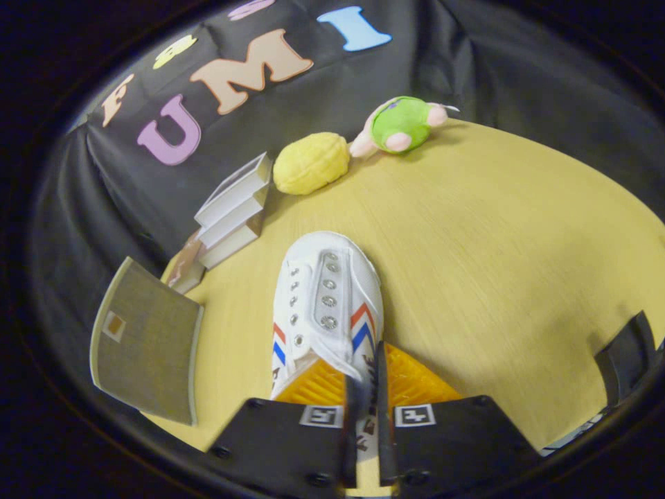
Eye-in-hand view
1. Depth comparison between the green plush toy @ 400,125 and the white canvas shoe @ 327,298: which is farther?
the green plush toy
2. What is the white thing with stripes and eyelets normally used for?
Wearing on a foot.
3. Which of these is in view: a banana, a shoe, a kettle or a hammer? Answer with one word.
Shoe
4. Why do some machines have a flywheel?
A flywheel stores spinning energy and helps keep the machine's speed steady.
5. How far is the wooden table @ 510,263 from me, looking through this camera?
about 5.9 inches
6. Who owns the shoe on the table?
Can't tell from the photo.
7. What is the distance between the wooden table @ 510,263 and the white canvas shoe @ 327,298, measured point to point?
about 6.3 inches
